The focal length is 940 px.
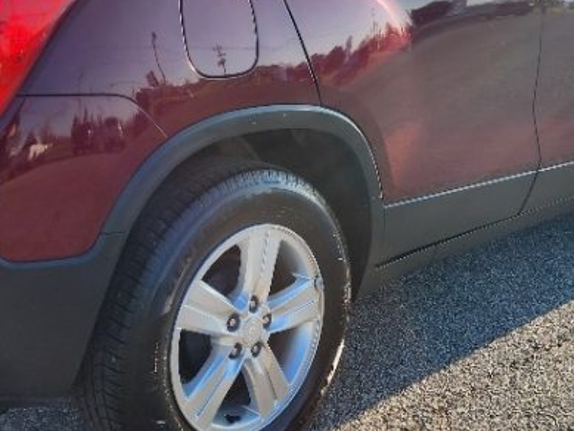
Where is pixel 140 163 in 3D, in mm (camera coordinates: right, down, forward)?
(-318, -115, 2038)

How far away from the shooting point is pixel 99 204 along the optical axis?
6.54 ft

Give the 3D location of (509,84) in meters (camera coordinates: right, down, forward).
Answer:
(0.71, -0.42, 3.03)

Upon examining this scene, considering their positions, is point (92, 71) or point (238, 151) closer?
point (92, 71)

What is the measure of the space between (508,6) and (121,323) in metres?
1.64

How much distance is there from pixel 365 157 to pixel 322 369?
1.93 ft

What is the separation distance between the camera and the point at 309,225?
244 cm

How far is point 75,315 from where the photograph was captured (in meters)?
2.02

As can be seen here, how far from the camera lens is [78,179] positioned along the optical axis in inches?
76.6

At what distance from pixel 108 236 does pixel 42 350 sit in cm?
28

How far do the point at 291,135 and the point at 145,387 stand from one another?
76 centimetres

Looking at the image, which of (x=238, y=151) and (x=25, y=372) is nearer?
(x=25, y=372)

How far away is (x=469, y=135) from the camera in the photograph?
9.59 ft

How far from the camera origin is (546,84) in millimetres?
3203

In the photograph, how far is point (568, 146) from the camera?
3.40 m

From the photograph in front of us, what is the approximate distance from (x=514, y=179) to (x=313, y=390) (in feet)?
3.51

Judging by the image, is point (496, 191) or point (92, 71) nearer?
point (92, 71)

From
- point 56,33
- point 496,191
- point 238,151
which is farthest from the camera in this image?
point 496,191

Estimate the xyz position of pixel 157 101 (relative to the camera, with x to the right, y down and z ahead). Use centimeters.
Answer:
(-28, -25, 203)

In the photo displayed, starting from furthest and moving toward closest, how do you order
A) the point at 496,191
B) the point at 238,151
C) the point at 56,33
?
the point at 496,191
the point at 238,151
the point at 56,33

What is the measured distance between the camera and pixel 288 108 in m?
2.32

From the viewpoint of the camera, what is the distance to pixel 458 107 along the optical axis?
285cm

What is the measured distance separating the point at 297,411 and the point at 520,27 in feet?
4.64
